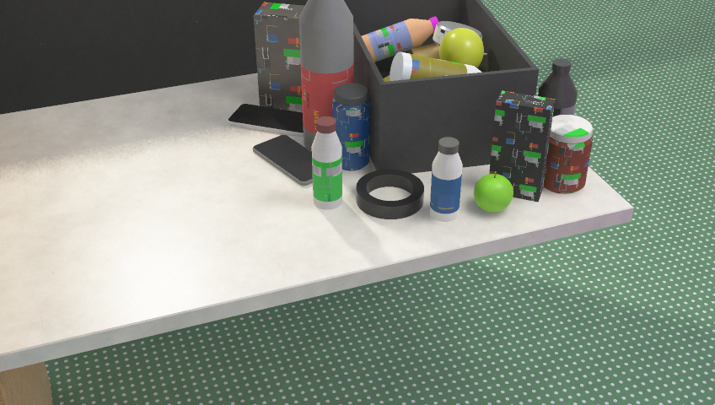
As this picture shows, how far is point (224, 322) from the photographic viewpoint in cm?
223.6

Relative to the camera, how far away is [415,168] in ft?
4.95

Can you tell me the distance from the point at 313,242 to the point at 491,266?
1.15 meters

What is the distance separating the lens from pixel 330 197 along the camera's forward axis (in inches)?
55.63

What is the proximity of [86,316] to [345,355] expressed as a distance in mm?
1003

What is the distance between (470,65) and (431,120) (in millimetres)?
122

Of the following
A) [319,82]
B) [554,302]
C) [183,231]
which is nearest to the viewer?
[183,231]

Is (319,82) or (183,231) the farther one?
(319,82)

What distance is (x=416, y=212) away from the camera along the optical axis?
1416mm

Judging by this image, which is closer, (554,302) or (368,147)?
(368,147)

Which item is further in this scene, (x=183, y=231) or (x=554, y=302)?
(x=554, y=302)

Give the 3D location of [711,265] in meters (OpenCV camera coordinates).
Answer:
(0.943, 0.167, 2.422)

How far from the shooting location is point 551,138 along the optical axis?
4.667ft

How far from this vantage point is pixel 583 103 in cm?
317.6

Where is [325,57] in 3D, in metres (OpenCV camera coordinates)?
(-0.052, -0.232, 1.457)

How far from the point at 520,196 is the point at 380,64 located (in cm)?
49.5

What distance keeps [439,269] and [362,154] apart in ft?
3.17

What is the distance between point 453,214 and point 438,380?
0.78 meters

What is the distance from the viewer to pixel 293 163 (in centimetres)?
152.3

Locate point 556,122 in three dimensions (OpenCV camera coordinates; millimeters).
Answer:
(313, -126, 1432)

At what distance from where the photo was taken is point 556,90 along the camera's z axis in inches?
58.22

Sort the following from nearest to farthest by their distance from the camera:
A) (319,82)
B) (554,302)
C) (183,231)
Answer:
(183,231), (319,82), (554,302)

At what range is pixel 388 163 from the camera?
1491 millimetres
